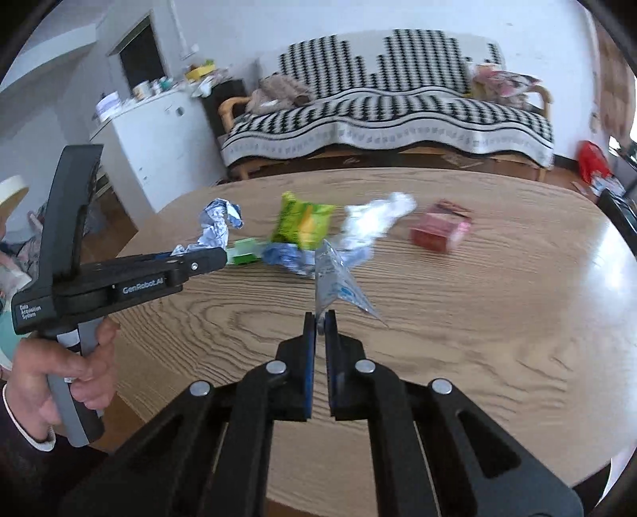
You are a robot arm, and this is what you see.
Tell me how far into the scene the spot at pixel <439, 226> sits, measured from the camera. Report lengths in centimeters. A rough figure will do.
28 cm
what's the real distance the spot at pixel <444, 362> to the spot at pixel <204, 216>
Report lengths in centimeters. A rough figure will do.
26 cm
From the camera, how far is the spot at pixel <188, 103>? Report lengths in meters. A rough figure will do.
1.24 m
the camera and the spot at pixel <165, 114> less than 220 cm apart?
yes
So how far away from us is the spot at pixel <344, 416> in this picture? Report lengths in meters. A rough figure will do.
0.07 m
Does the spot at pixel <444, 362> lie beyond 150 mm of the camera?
yes
